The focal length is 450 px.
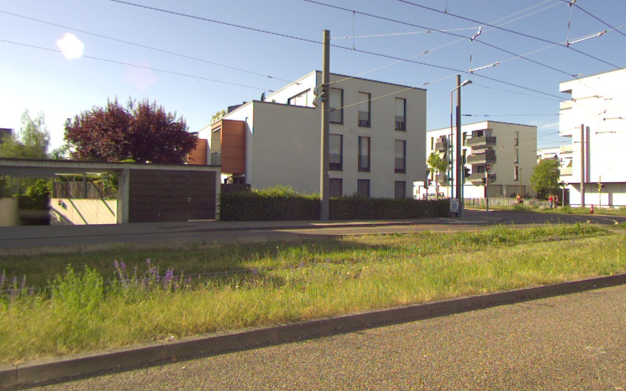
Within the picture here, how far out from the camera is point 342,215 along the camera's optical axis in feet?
83.8

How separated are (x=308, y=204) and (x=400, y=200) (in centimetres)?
627

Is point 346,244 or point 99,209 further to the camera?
point 99,209

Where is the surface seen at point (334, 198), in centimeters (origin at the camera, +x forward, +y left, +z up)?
(2530, -119, -15)

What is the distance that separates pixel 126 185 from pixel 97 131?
10.8 metres

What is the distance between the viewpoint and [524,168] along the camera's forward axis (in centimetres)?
7770

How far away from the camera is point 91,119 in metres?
28.8

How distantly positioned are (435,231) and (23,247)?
11834 mm

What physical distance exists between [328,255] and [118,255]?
431 centimetres

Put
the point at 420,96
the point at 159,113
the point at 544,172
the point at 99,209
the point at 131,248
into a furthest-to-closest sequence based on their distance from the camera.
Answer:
the point at 544,172 > the point at 420,96 > the point at 159,113 > the point at 99,209 > the point at 131,248

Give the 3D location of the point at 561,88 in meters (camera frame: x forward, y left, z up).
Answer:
(60.90, -34.22, 14.19)

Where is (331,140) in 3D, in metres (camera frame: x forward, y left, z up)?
(29.93, -1.27, 3.54)

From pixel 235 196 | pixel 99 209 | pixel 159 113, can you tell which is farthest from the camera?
pixel 159 113

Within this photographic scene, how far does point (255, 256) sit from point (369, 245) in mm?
3100

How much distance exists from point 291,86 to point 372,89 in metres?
5.76

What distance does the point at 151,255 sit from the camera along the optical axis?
9.54 m

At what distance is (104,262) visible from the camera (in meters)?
9.05

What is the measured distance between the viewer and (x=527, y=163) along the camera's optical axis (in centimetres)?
7812

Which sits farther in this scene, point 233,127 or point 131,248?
point 233,127

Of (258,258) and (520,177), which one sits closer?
(258,258)

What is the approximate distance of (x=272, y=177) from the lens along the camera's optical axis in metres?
27.6

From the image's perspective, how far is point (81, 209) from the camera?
91.3 ft

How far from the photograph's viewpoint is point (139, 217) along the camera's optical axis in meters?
20.8
